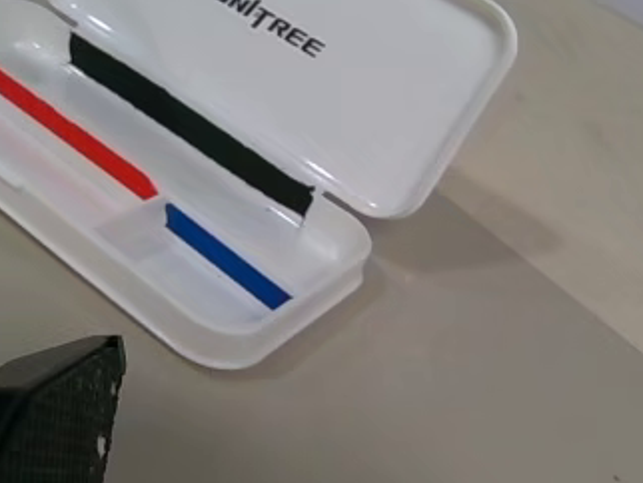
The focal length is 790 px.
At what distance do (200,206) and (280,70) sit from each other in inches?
2.08

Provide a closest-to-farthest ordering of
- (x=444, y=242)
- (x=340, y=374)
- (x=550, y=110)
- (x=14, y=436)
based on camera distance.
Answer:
1. (x=14, y=436)
2. (x=340, y=374)
3. (x=444, y=242)
4. (x=550, y=110)

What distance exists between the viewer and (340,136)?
10.05 inches

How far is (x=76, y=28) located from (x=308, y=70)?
0.335 feet

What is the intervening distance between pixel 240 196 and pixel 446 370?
9.3 cm

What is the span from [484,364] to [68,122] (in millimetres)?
166

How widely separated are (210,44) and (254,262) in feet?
0.27

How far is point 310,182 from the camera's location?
0.26 meters

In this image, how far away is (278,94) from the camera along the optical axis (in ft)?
0.88

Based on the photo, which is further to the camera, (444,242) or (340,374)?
(444,242)

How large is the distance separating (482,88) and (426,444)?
0.341 feet

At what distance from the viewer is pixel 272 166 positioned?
0.892ft

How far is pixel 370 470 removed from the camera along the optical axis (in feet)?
0.65

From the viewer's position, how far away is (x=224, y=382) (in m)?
0.22

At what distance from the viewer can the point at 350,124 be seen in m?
0.25

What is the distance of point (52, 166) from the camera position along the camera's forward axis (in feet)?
0.90

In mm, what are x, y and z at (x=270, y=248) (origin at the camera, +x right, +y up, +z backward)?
(-17, -3, -261)

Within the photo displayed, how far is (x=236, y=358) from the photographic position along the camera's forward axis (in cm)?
22.0

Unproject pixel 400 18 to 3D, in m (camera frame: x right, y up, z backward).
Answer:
(0.024, 0.068, -0.245)

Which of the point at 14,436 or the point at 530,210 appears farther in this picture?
the point at 530,210

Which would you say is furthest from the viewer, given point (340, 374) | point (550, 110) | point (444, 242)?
point (550, 110)

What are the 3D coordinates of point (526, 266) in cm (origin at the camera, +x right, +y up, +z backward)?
(7.8, -1.0, -30.0)

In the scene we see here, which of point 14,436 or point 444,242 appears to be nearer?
point 14,436
